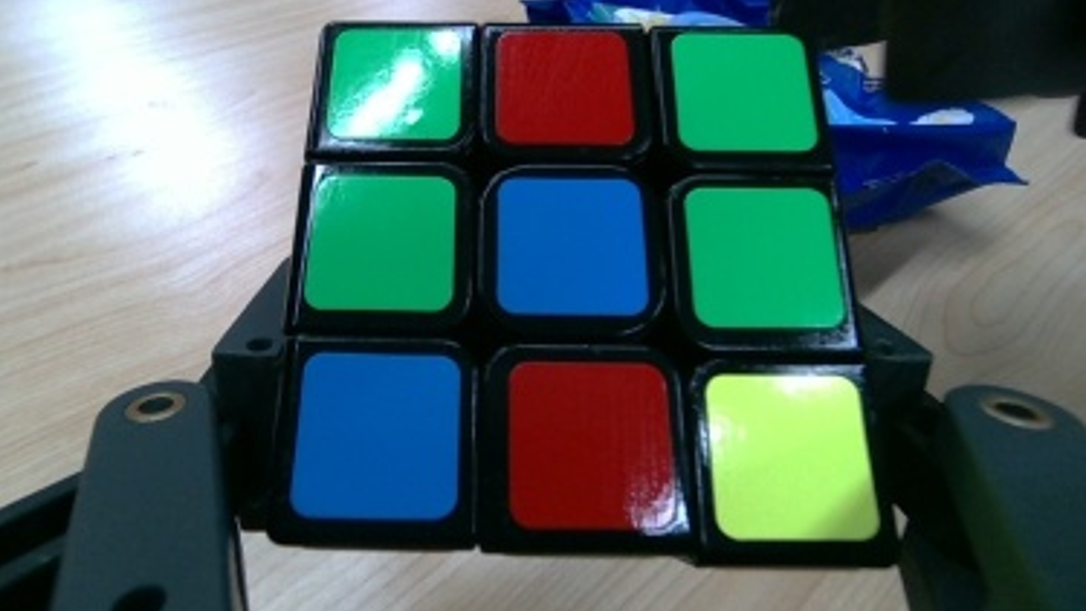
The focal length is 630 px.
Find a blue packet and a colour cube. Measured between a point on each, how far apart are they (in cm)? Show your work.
Blue packet: pixel (922, 154), depth ≈ 25.2 cm
Colour cube: pixel (577, 386), depth ≈ 7.1 cm
Difference across the image ≈ 18.2 cm
Depth difference = 25.2 - 7.1 = 18.1 cm
Total distance = sqrt(difference across the image^2 + depth difference^2) = sqrt(18.2^2 + 18.1^2) = 25.7 cm
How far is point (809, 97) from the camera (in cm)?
8.1
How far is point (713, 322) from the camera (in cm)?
7.2
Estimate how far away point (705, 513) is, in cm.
6.6
